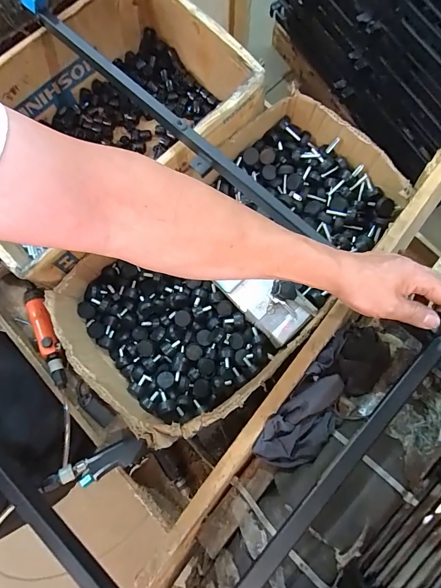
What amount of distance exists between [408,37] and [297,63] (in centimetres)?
60.0

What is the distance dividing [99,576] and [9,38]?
3.121 feet

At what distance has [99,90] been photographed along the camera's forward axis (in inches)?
28.86

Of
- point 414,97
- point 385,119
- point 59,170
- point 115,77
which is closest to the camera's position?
point 59,170

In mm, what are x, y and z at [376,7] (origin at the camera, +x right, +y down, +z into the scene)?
(466, -855, 1020)

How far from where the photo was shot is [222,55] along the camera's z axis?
0.621 metres

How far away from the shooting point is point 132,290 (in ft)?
2.010

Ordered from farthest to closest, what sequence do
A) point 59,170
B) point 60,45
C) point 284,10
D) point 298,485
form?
point 284,10
point 60,45
point 298,485
point 59,170

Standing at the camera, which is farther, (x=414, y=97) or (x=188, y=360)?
(x=414, y=97)

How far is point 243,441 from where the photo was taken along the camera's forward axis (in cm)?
46.1

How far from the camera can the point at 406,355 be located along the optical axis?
467mm

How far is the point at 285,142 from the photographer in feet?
2.203

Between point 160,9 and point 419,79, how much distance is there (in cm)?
80.0

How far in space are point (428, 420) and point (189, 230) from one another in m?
0.383

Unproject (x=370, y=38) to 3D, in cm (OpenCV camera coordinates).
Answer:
(45.6, -77.8, 104.3)

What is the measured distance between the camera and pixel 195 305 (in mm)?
599

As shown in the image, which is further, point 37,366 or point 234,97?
point 37,366

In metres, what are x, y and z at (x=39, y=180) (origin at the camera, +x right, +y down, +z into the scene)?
(-0.128, -0.080, 0.243)

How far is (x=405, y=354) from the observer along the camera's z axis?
0.470 m

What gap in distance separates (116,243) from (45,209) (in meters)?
0.073

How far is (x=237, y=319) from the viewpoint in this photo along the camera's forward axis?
0.600m

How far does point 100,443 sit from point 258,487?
315 millimetres

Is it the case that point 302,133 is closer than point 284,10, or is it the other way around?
point 302,133
